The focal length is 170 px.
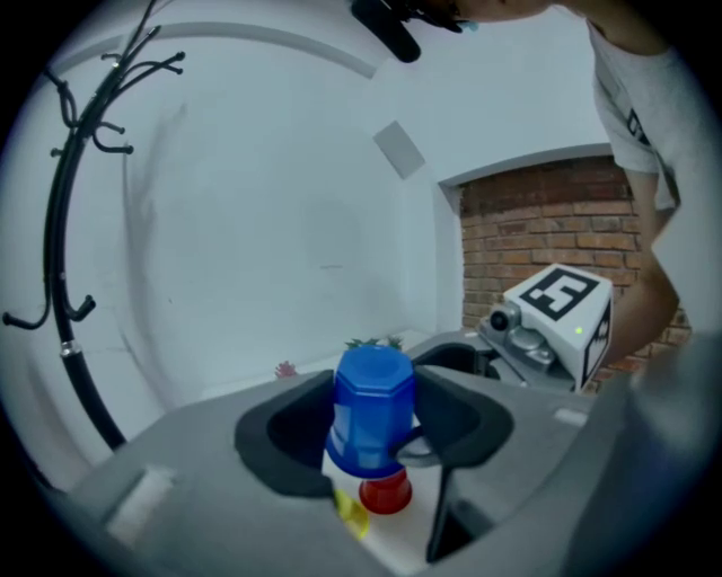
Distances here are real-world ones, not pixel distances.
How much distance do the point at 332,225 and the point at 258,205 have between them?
9.11 inches

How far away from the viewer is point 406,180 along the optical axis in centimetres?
68.9

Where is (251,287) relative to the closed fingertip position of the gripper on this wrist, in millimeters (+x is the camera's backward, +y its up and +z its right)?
(-299, 49, -321)

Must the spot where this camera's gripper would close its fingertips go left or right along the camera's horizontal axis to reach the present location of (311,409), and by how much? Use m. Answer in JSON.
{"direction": "left", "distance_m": 0.033}

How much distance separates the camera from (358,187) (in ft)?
1.909

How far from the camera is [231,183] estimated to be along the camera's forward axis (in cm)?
35.0

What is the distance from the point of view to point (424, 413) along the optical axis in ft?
0.245

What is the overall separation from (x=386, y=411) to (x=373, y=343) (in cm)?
41.0

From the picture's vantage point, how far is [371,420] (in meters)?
0.073

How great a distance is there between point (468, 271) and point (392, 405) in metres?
0.787

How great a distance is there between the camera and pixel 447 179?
23.22 inches

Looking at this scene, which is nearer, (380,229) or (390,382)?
(390,382)

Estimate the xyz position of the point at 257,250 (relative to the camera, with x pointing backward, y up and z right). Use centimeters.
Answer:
(-41.4, 9.7, -29.7)

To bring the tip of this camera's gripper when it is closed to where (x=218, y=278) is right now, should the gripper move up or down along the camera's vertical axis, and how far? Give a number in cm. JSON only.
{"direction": "up", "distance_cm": 7.2}

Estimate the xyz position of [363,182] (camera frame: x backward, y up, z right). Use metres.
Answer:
(-0.593, 0.401, -0.011)

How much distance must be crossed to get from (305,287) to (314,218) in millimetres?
220

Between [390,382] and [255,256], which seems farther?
[255,256]

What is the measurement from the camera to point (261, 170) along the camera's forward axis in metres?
0.391

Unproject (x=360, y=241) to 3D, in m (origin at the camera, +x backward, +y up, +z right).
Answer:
(-0.602, 0.161, -0.023)

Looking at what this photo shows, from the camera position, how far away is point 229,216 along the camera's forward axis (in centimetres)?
36.1

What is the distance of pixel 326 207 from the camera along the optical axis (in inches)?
20.46

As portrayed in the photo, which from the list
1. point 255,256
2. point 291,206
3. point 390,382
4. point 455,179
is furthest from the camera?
point 455,179

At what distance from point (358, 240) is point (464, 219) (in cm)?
51.0

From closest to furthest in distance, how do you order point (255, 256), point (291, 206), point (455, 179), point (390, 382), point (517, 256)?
point (390, 382) < point (255, 256) < point (291, 206) < point (517, 256) < point (455, 179)

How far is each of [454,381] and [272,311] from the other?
488mm

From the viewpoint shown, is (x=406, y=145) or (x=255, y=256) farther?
(x=406, y=145)

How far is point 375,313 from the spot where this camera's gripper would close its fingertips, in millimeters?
550
